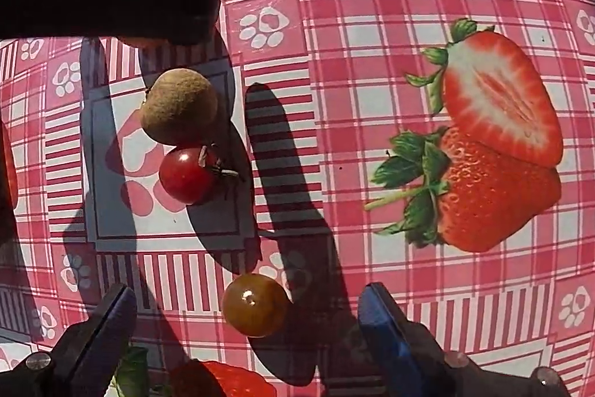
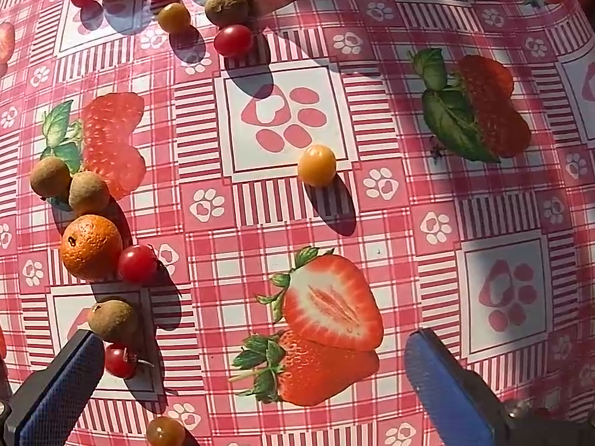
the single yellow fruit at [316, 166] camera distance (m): 0.18
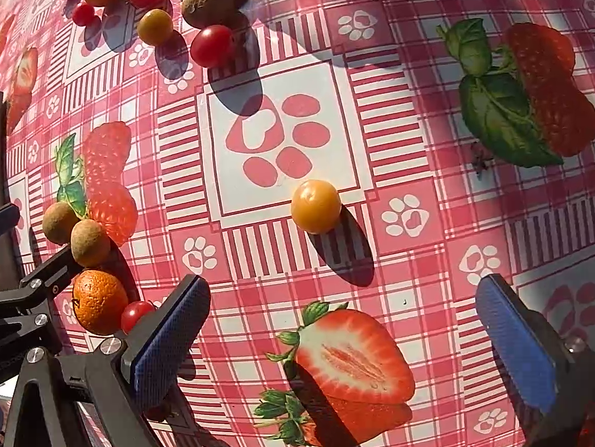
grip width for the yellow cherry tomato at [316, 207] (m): 0.02
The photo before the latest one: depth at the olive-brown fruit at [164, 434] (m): 0.17
